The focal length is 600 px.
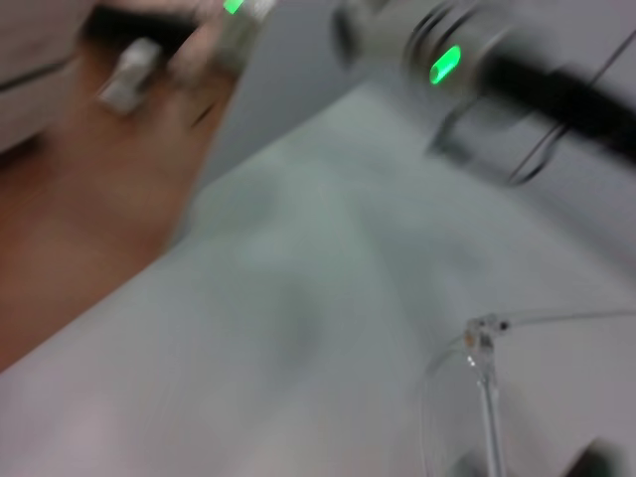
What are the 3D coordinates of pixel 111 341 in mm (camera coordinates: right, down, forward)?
(-116, 55, 330)

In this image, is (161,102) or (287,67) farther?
(161,102)

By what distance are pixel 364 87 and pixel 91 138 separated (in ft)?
3.86

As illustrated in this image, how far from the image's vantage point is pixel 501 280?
618mm

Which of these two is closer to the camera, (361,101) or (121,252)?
(361,101)

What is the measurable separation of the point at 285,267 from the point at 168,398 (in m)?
0.15

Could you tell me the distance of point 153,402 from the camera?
0.32 meters

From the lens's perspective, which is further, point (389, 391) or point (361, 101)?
point (361, 101)

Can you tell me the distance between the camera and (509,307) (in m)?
0.59

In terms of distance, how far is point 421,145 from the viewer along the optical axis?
0.76 metres

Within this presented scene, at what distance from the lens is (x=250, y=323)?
1.285 ft

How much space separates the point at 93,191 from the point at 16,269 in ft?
1.12

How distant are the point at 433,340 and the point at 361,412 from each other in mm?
120

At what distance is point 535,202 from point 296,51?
0.37m

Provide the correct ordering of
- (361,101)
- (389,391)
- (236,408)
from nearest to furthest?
(236,408)
(389,391)
(361,101)

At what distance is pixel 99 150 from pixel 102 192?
16.8 centimetres

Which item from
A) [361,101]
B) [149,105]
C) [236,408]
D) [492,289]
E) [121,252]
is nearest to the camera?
[236,408]

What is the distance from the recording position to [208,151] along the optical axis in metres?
1.97

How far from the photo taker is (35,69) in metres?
1.36

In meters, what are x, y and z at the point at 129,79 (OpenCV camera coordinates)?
(-0.585, -0.484, 1.819)

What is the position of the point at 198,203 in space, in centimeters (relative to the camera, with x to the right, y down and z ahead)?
(-9.5, -2.8, 45.1)

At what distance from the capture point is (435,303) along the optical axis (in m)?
0.52

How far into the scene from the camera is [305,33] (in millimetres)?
787
